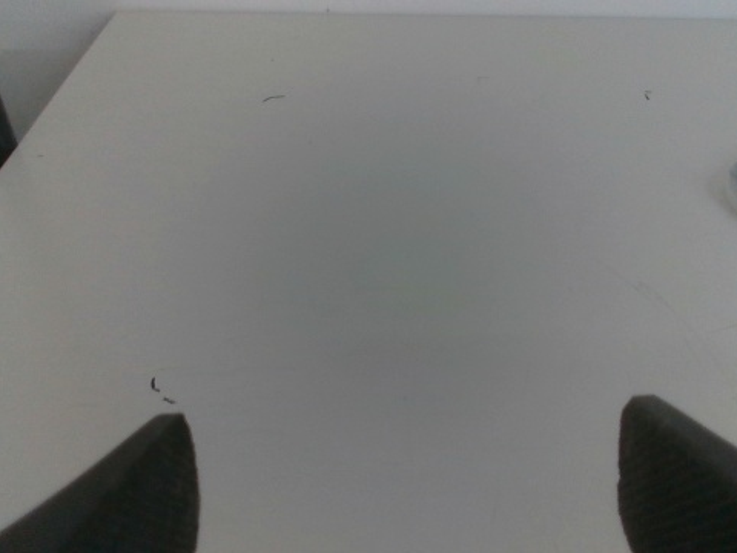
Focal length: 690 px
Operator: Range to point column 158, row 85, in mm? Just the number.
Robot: 474
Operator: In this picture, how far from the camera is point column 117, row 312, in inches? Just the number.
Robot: 12.0
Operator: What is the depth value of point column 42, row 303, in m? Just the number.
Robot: 0.308
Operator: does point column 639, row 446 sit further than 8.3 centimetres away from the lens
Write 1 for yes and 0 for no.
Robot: 1
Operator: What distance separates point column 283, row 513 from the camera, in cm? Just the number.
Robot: 22.9
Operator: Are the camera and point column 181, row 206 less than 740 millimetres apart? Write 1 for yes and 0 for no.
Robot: 1
